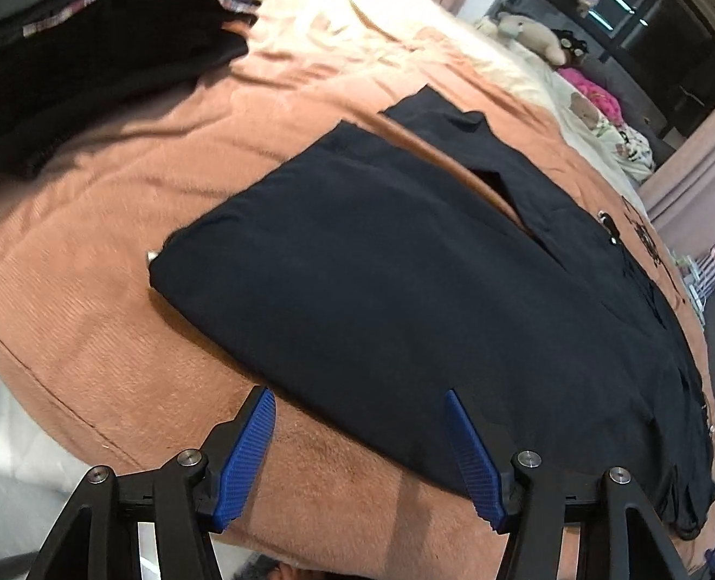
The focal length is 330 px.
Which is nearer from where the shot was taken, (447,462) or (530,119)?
(447,462)

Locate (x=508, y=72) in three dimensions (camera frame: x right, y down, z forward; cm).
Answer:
(41.5, -60.2, 71.5)

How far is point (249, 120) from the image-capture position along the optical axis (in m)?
0.23

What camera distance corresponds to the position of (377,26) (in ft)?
1.64

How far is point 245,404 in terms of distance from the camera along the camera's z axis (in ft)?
0.32

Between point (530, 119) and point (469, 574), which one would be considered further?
point (530, 119)

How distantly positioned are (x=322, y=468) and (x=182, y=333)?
74mm

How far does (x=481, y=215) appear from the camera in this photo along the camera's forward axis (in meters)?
0.25

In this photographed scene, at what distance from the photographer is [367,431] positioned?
12.5 centimetres

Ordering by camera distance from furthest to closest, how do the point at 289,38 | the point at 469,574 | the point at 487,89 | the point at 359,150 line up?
1. the point at 487,89
2. the point at 289,38
3. the point at 359,150
4. the point at 469,574

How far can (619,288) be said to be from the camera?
0.36 m

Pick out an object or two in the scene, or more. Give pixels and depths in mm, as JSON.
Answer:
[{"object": "orange blanket", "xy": [81, 265], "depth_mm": 112}]

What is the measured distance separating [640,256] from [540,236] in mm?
464

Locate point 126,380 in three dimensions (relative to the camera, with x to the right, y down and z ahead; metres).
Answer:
(-0.085, 0.032, 0.099)

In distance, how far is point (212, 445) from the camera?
0.08m

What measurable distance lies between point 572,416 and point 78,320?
272 mm

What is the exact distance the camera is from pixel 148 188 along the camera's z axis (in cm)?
15.2

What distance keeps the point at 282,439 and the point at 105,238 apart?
0.400 ft
